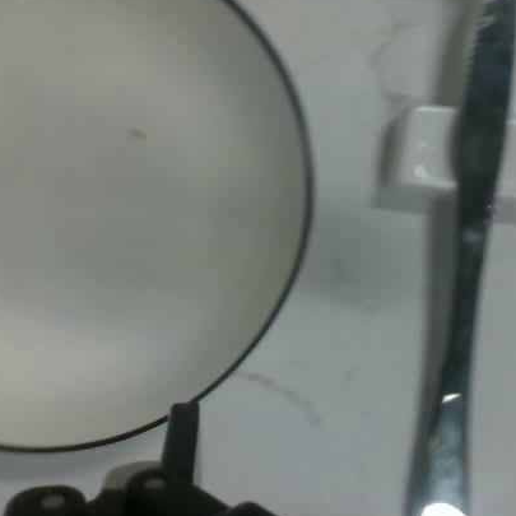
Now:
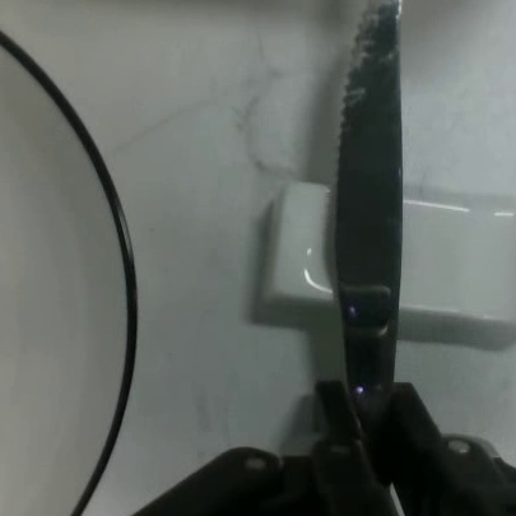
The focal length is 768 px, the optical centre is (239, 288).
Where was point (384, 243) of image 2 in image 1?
[481, 147]
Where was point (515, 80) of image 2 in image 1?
out of view
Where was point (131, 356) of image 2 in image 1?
[306, 220]
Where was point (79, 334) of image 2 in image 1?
[260, 209]
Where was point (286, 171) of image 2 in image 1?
[407, 97]
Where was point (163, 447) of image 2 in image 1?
[314, 290]
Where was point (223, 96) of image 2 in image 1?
[361, 41]
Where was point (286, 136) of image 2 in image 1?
[406, 72]
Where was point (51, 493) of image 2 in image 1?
[242, 315]
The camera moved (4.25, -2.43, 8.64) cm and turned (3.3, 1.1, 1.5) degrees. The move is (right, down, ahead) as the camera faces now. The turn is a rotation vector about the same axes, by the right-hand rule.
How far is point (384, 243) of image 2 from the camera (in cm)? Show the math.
In image 1: (481, 147)
Lens distortion: small
Without the rotation = (481, 147) rotated by (-3.3, -1.1, -1.5) degrees = (460, 187)
Shift in x = 460 − 384 = 76 px
Pixels from centre = 460 − 239 = 221 px
Depth = (focal length × move right − pixels from centre × move ahead) ÷ shift = (768 × 4.25 − 221 × 8.64) ÷ 76 = (3264 − 1909.44) ÷ 76 = 1354.56 ÷ 76 = 17.8 cm
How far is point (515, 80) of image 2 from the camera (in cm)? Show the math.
In image 1: out of view, so can't triangulate
Depth ≈ 21.1 cm
